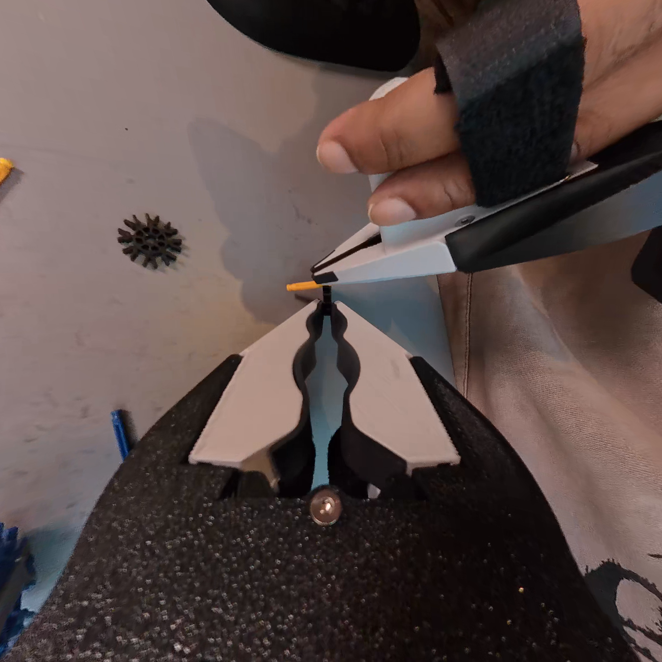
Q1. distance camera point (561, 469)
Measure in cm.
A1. roughly 15.5 cm

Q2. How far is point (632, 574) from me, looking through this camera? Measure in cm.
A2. roughly 14.0 cm

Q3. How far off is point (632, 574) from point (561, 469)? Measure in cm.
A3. roughly 5.3 cm

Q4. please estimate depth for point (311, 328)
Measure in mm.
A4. roughly 113 mm

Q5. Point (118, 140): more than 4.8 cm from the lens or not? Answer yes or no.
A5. yes

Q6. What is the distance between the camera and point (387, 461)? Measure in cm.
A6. roughly 6.6 cm

